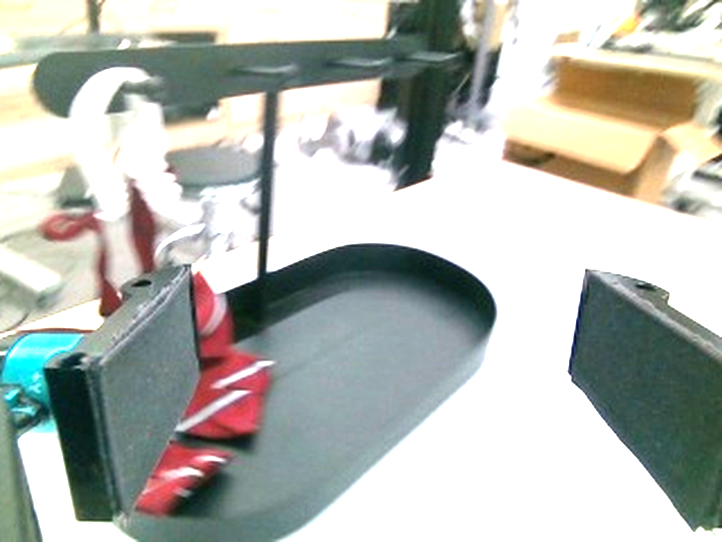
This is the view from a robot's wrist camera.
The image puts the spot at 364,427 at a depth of 11.3 in.
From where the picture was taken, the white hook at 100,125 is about 7.1 in away.
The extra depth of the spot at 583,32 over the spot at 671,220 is 152.1 in.
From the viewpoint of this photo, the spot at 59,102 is 7.1 in away.
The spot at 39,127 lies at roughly 61.7 in from the camera.
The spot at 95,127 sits 7.0 in from the camera.
